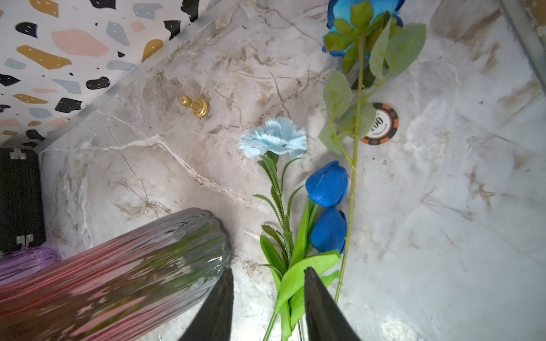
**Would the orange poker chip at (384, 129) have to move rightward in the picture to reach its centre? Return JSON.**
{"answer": "no"}

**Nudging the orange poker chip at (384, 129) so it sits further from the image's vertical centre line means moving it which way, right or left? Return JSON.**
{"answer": "right"}

